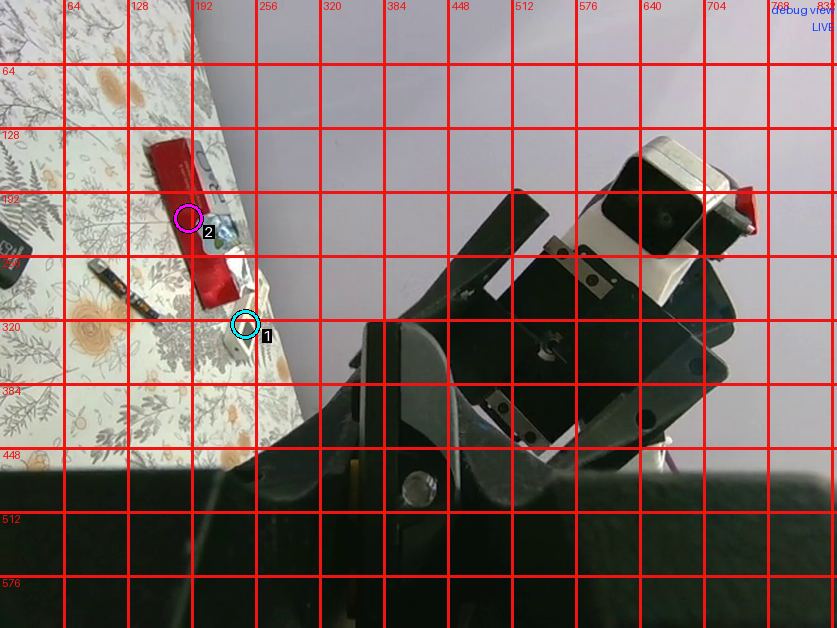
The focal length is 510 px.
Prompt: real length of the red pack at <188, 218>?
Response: around 182 mm

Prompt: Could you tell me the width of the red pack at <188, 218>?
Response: around 64 mm

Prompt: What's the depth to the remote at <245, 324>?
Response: around 628 mm

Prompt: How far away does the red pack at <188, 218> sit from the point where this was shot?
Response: around 555 mm

